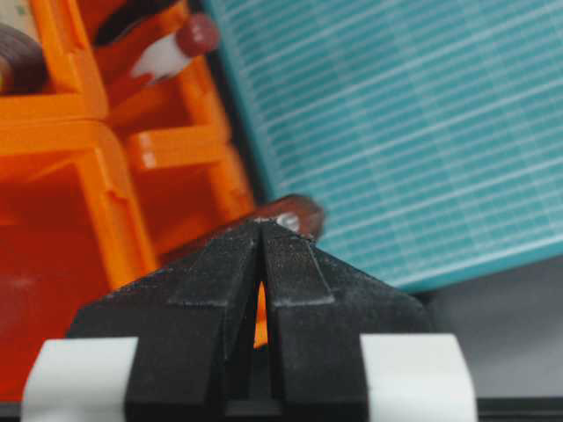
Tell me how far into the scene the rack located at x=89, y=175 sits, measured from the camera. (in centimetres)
21.7 centimetres
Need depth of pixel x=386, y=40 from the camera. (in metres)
0.429 metres
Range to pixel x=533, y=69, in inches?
15.3 inches
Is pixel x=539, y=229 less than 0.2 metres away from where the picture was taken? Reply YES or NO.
NO
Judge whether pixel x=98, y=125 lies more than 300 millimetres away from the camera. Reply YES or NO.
NO
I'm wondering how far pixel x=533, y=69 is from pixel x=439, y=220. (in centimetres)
12.5 centimetres
